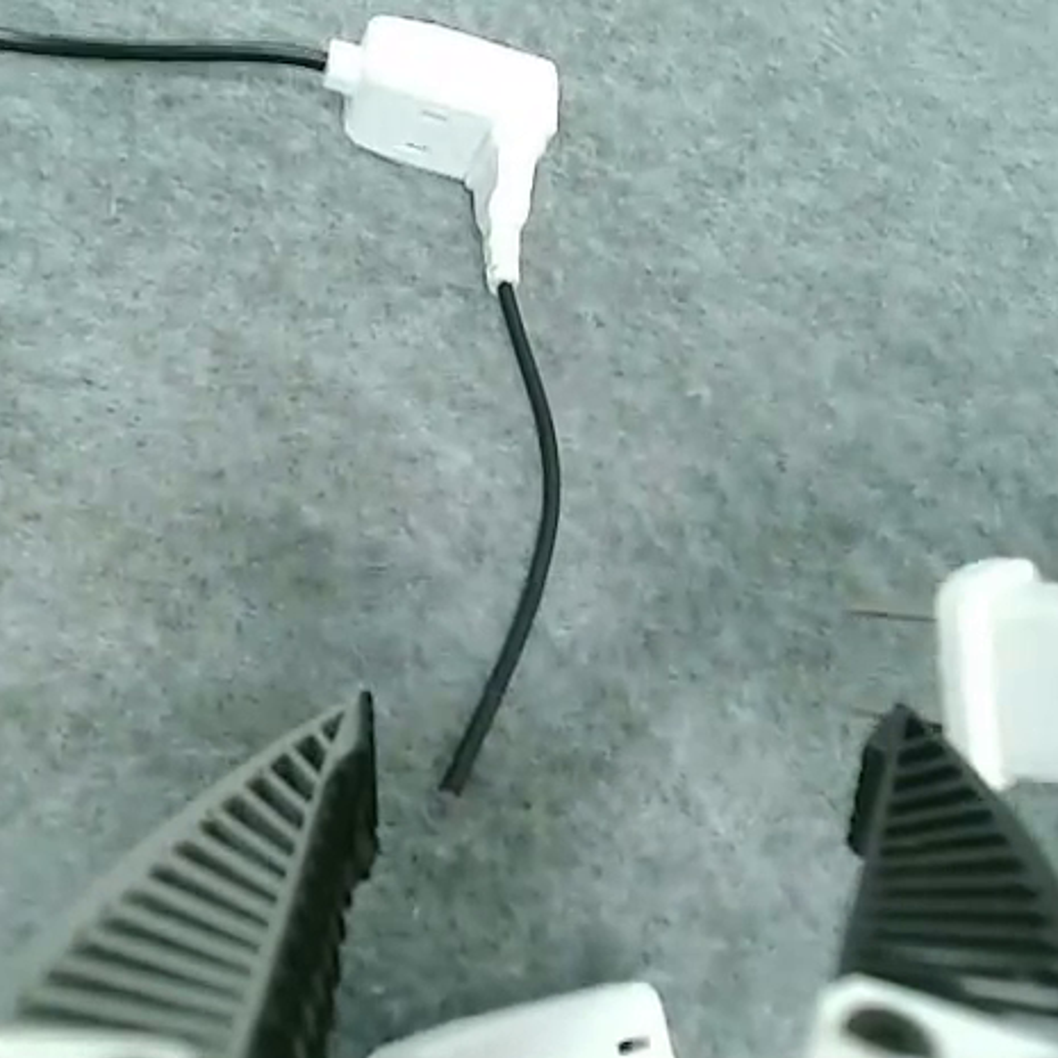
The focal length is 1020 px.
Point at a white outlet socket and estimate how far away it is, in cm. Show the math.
Location: (522, 1054)
Edge pixels: (410, 1036), (667, 1036)
Apparent size = 667 - 410 = 257 px
Real size ≈ 4.2 cm
Depth = focal length · real size / apparent size = 1020 · 4.2 / 257 = 16.7 cm
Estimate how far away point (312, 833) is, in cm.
9.7
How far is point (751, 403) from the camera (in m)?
0.277
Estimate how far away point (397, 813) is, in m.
0.189
